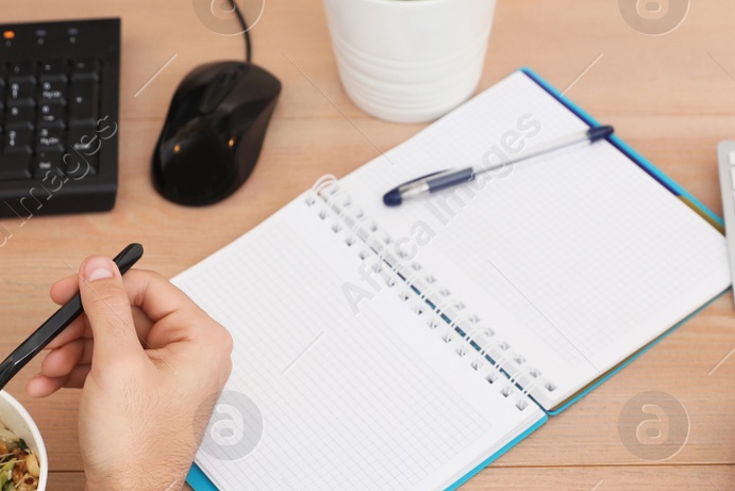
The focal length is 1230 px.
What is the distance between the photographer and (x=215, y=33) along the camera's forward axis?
104 cm

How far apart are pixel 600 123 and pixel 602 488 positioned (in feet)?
1.03

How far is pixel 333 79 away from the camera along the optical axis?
1.01 metres

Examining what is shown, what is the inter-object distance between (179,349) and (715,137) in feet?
1.50

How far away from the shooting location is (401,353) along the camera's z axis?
33.6 inches

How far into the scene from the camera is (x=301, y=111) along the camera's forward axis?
39.2 inches

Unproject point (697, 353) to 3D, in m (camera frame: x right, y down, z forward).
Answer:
(0.23, 0.08, 0.85)

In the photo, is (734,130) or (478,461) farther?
(734,130)

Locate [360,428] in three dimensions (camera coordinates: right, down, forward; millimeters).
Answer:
(-4, 121, 819)

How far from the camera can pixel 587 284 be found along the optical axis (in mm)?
877

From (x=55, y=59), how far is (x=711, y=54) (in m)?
0.53

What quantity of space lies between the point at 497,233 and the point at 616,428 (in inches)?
6.9

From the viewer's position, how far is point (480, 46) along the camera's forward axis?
952 mm

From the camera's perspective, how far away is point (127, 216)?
94 cm

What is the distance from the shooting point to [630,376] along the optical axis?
2.75 ft

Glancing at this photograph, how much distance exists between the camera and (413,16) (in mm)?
890

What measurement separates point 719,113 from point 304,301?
0.37 metres

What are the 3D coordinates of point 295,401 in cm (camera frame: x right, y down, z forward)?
(-5, 10, 83)

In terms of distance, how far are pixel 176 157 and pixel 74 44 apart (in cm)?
14

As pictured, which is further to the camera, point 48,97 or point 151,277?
point 48,97
